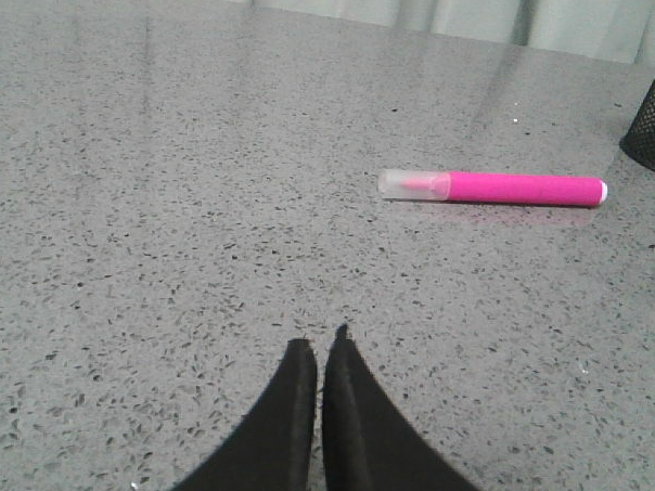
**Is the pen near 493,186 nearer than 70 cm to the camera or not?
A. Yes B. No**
A

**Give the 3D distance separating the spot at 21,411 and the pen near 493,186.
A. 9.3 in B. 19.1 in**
A

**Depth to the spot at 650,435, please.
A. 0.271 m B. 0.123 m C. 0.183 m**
C

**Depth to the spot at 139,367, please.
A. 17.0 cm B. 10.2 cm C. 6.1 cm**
A

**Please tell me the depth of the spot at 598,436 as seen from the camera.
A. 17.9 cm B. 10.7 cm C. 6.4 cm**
A

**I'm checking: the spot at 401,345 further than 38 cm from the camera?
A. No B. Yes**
A

